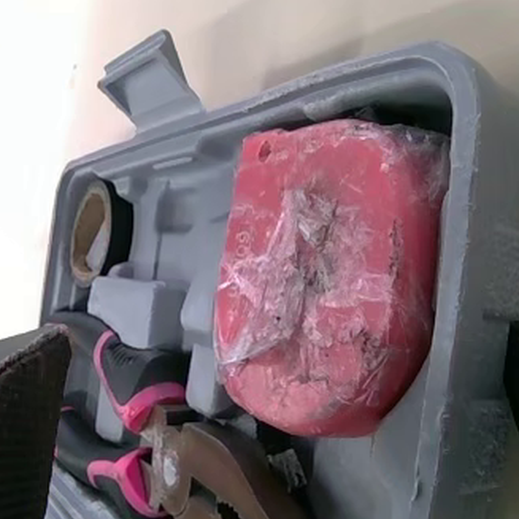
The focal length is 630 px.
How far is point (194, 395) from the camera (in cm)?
15.2
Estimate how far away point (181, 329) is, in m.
0.17
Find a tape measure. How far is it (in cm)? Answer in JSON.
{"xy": [330, 275], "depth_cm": 10.0}
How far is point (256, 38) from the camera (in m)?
0.18
